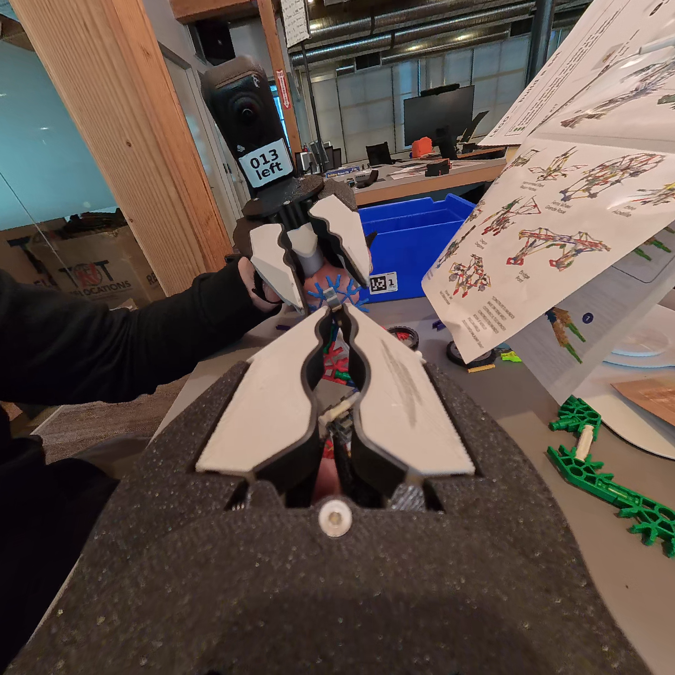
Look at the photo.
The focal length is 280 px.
Which would the camera see as farther away: the spot at (41, 219) or the green connector strip near (602, 486)?
A) the spot at (41, 219) B) the green connector strip near (602, 486)
A
distance from the spot at (198, 77) to the green connector strip near (602, 486)?
A) 282 centimetres B) 595 centimetres
B
What depth does the camera see the spot at (198, 77) at?
A) 1966 centimetres B) 412 centimetres C) 900 centimetres
B
Could you estimate how far the spot at (6, 514) is from the camera?
A) 49 centimetres B) 23 centimetres
B
depth from camera for the spot at (177, 5)
A) 367 centimetres B) 793 centimetres
A
distance camera the spot at (662, 344)
A) 24 centimetres B) 13 centimetres
A
For the spot at (591, 387) and the spot at (23, 196), which is farther from the camera?
A) the spot at (23, 196) B) the spot at (591, 387)
A
The spot at (23, 196) is how far from the spot at (591, 387)?
A) 122 centimetres B) 260 centimetres
B
